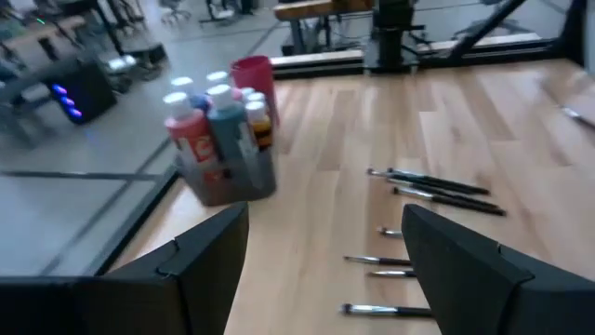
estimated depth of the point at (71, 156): 252.9 cm
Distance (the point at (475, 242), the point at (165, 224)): 44.2 cm
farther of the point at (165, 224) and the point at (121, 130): the point at (121, 130)
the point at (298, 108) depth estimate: 66.6 cm
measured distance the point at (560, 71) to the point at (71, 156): 313.1 cm
